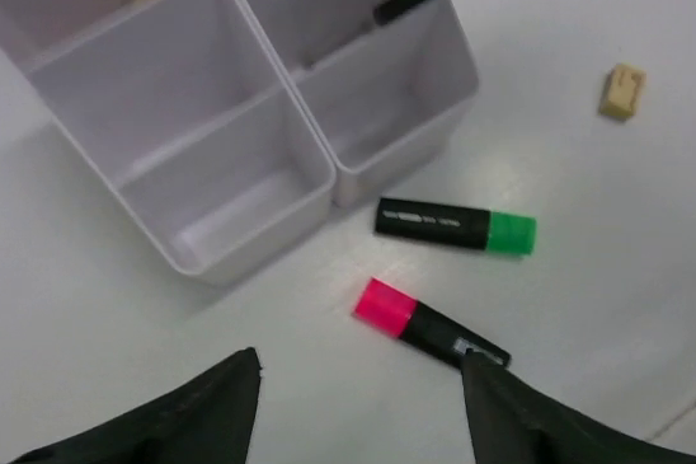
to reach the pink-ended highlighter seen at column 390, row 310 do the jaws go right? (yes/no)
yes
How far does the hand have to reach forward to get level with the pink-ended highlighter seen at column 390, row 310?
about 0.108 m
